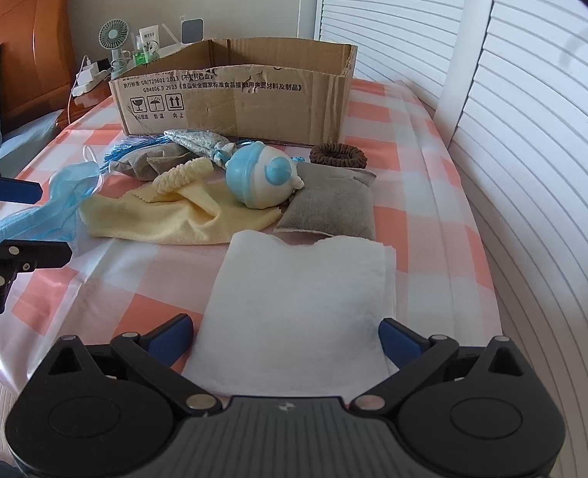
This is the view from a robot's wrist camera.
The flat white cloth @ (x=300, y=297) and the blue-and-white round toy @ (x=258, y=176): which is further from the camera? the blue-and-white round toy
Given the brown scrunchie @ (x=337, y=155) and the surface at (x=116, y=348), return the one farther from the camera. the brown scrunchie @ (x=337, y=155)
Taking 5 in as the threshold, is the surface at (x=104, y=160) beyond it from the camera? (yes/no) yes
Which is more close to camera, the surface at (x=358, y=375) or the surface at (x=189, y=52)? the surface at (x=358, y=375)
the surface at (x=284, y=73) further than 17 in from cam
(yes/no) no
